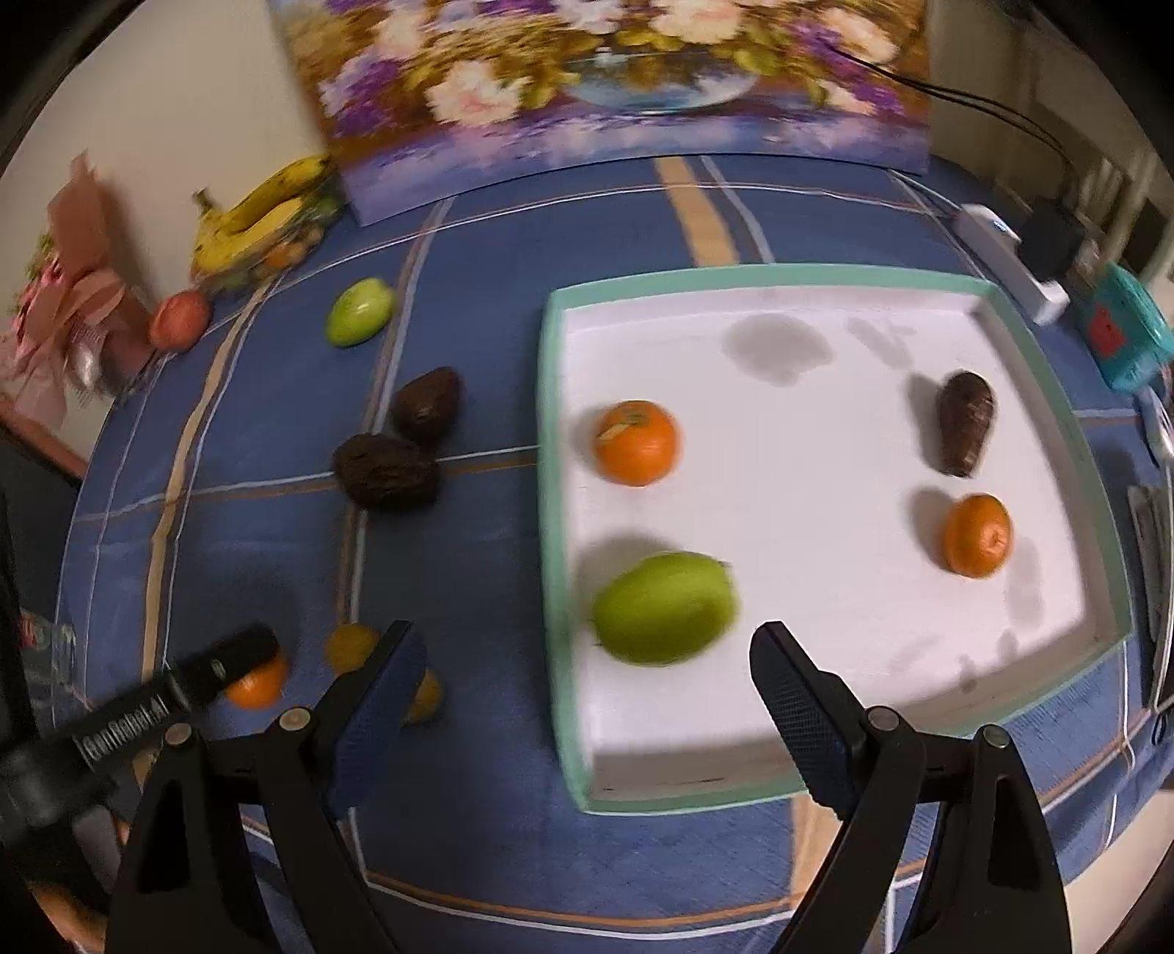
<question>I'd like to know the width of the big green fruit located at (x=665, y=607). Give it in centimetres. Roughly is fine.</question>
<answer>About 5 centimetres.</answer>
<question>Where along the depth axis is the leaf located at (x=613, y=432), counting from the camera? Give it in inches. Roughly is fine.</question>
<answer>7 inches from the camera.</answer>
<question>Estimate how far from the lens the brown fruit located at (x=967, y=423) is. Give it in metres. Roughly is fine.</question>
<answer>I'd estimate 0.15 metres.</answer>
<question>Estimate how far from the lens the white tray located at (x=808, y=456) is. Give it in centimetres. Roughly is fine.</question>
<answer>The depth is 18 centimetres.</answer>
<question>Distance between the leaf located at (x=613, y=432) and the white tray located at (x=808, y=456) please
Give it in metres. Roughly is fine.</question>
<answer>My estimate is 0.09 metres.</answer>
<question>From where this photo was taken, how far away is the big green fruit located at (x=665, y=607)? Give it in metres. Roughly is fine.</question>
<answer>Estimated at 0.14 metres.</answer>
